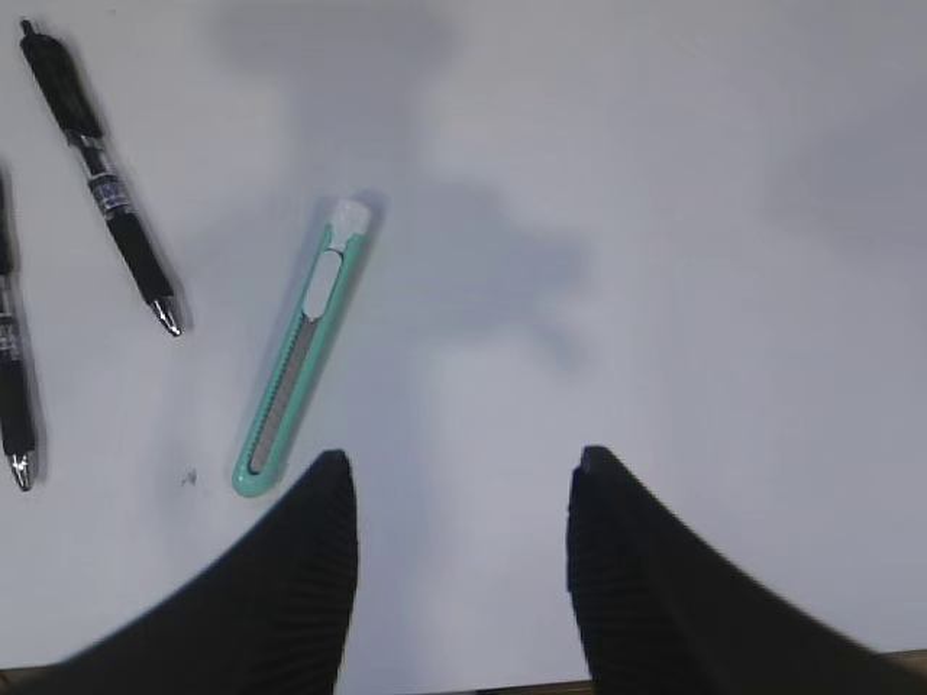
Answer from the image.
Question: How far in the gripper's pointing direction does the green utility knife at x=310, y=332 lie beyond the fingertips? Round it.
Answer: About 16 cm, forward only.

Question: How much should the claw move across and up or down to aim at the pen at x=49, y=61? Round it.
Answer: Needs 17 cm to the left and 5 cm up to point at the pen at x=49, y=61.

Question: distance left right from fingers to the green utility knife at x=310, y=332? Round it.
Answer: I'd say 6 cm to the left.

